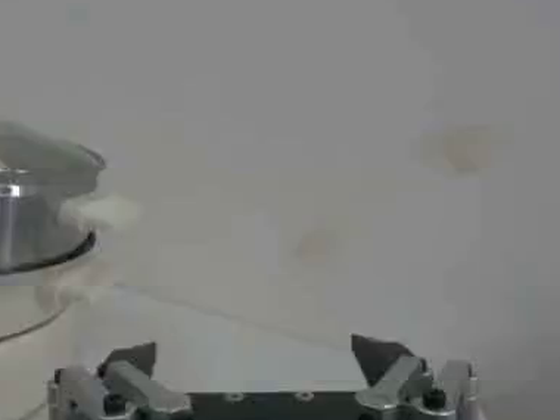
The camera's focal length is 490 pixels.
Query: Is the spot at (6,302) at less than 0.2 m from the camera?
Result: No.
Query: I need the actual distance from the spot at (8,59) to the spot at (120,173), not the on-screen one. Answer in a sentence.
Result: Measured point to point, the spot at (8,59) and the spot at (120,173) are 0.232 m apart.
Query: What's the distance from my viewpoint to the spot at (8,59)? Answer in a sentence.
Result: The range from the camera to the spot at (8,59) is 0.667 m.
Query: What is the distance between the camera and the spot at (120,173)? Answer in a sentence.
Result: In this image, the depth of the spot at (120,173) is roughly 0.655 m.
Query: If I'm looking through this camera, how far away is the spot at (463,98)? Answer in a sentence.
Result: The picture puts the spot at (463,98) at a depth of 0.619 m.
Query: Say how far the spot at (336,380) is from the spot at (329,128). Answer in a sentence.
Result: The real-world distance between the spot at (336,380) and the spot at (329,128) is approximately 0.310 m.
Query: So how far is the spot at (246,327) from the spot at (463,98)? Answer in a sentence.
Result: The segment joining the spot at (246,327) and the spot at (463,98) has a length of 0.398 m.
